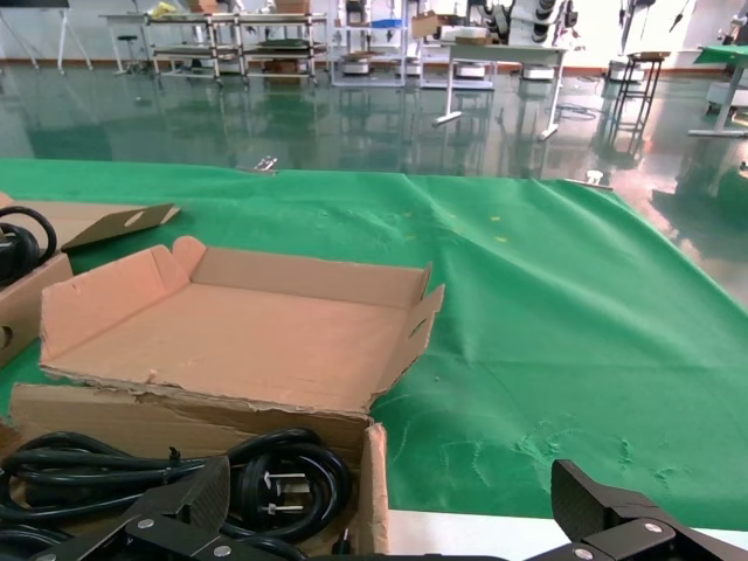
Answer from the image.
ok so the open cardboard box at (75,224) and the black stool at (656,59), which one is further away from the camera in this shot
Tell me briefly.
That would be the black stool.
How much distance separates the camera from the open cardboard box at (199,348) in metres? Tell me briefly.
The depth is 0.342 m.
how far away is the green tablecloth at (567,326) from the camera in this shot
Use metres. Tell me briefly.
Its depth is about 0.403 m.
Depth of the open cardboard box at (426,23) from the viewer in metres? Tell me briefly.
Close to 3.140 m.
